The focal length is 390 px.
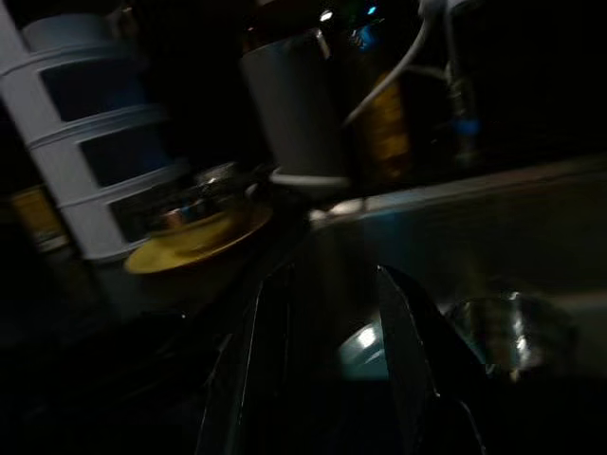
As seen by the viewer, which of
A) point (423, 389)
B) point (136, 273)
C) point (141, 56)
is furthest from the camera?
point (141, 56)

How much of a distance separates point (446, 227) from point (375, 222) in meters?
0.102

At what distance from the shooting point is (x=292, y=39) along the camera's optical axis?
0.525 meters

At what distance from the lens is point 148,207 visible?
1.721 ft

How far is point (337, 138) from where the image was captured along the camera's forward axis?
0.601m

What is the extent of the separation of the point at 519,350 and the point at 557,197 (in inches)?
7.97

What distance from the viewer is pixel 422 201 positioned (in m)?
0.553

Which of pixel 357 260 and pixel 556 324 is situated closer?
pixel 556 324

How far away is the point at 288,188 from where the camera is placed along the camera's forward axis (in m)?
0.597

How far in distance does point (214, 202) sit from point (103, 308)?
0.177 m

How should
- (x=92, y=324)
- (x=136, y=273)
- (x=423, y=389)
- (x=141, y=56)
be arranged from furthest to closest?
(x=141, y=56) > (x=136, y=273) > (x=92, y=324) > (x=423, y=389)

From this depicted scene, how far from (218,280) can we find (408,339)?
358mm

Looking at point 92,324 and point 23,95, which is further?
point 23,95

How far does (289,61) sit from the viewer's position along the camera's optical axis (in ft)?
1.763

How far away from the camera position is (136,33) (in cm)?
69.3

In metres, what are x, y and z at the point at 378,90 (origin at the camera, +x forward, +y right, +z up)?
(0.533, 0.105, 0.181)

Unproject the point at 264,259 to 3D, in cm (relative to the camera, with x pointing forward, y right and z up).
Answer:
(47.6, -4.9, -4.9)

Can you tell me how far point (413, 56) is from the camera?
47.0 cm

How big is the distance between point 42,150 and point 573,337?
768 millimetres

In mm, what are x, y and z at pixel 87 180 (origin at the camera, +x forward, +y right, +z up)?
(590, -336, 61)

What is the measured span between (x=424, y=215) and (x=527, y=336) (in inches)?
7.94

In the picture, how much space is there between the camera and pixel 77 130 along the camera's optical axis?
1.872ft

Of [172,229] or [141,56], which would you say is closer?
[172,229]
